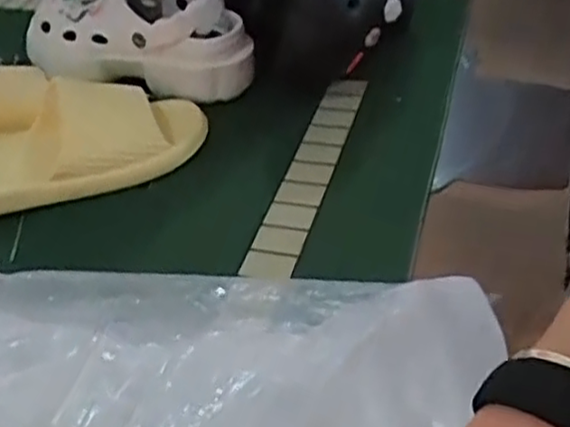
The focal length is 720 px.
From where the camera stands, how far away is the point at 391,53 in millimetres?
832

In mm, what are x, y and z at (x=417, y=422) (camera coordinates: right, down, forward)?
(72, 114, 390)

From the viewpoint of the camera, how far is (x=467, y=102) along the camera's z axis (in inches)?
29.81

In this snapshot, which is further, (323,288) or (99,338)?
(323,288)

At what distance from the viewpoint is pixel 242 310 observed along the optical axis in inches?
19.46

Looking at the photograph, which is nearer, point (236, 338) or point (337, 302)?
point (236, 338)

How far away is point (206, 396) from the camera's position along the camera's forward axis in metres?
0.413

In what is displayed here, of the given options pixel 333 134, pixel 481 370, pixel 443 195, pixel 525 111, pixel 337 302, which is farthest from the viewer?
pixel 525 111

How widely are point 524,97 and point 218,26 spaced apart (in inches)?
13.20

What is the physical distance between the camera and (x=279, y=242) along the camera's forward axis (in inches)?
22.46

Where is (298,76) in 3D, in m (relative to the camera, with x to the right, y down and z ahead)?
(0.014, -0.147, 0.767)

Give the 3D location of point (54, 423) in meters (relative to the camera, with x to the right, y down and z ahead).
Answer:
(-0.135, 0.123, 0.417)

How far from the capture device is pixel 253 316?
492 millimetres

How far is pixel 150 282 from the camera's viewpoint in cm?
51.1

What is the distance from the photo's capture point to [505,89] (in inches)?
29.51

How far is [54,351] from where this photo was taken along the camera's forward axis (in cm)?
46.1

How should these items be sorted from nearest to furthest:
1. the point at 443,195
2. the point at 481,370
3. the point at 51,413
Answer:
1. the point at 481,370
2. the point at 51,413
3. the point at 443,195

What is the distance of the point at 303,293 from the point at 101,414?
16.2 centimetres

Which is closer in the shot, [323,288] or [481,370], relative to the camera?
[481,370]

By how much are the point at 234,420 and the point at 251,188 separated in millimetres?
339

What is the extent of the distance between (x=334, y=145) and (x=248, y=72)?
140mm

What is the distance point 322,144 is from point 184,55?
16.1 centimetres

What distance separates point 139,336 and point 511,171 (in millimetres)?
617
